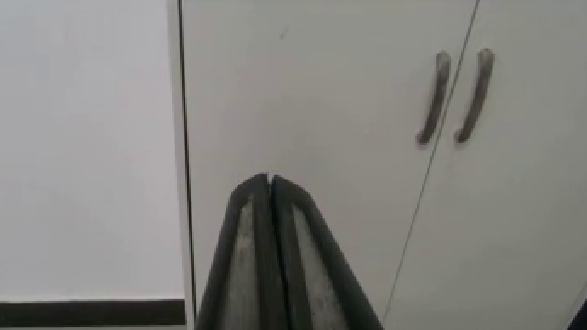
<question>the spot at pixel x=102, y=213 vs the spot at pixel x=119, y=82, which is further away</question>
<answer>the spot at pixel x=102, y=213</answer>
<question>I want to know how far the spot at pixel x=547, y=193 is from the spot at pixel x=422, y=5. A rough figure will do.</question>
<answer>27 centimetres</answer>
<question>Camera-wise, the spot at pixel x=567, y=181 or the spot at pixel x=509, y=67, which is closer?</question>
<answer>the spot at pixel x=509, y=67</answer>
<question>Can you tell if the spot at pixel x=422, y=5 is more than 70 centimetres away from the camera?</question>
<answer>no</answer>
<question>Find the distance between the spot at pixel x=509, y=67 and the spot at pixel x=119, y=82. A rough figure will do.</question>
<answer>51 centimetres</answer>
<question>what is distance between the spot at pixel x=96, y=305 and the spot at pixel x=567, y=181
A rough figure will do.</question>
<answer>84 centimetres</answer>
